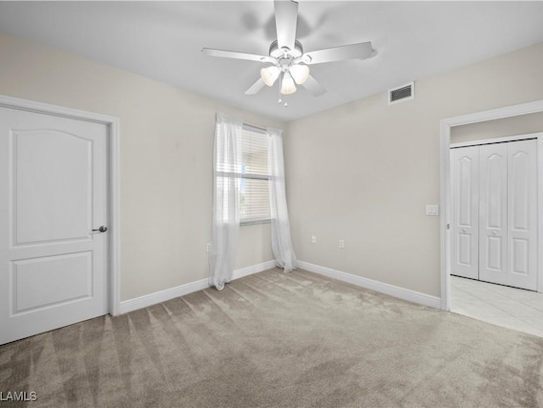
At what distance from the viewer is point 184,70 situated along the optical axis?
2751 millimetres

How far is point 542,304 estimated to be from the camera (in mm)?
2903

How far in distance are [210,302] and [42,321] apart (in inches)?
60.1

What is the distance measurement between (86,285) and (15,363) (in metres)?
0.77

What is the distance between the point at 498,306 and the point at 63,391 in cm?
414

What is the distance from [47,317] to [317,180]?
359 cm

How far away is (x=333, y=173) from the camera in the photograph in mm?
3875

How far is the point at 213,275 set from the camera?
3.50 metres

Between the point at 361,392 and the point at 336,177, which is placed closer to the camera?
the point at 361,392

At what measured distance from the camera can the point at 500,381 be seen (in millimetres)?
1705

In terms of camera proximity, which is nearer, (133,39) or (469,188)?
(133,39)

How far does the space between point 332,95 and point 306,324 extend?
2.78m

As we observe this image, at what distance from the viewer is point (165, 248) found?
3.12m

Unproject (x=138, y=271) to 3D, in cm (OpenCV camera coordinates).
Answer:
(-148, 76, 291)

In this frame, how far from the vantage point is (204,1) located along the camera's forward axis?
5.87 feet

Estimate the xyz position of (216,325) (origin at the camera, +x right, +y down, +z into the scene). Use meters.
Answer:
(-0.53, 1.18, 2.51)

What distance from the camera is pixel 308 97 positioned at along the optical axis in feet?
11.3

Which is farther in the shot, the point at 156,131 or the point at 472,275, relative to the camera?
the point at 472,275

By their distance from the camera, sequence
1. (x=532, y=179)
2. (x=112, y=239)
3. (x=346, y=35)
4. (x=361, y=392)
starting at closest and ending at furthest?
(x=361, y=392)
(x=346, y=35)
(x=112, y=239)
(x=532, y=179)

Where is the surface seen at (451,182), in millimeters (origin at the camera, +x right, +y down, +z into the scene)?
(2871, -334, 4016)

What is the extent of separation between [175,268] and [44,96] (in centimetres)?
213

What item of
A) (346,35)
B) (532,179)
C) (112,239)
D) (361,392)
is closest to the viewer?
(361,392)

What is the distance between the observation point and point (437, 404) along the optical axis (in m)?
1.53
